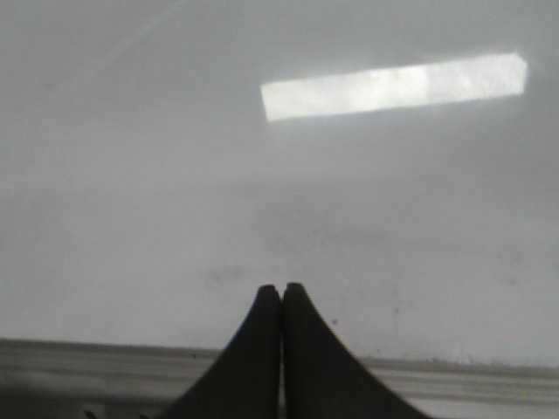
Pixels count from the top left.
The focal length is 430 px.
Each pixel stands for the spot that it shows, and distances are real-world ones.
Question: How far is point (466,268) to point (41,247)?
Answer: about 185 millimeters

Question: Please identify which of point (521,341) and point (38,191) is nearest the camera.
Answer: point (521,341)

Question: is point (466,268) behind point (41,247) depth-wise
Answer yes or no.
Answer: no

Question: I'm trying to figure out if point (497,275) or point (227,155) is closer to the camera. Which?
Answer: point (497,275)

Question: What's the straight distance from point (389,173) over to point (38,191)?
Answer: about 161 millimeters

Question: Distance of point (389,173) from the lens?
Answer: about 182 millimeters

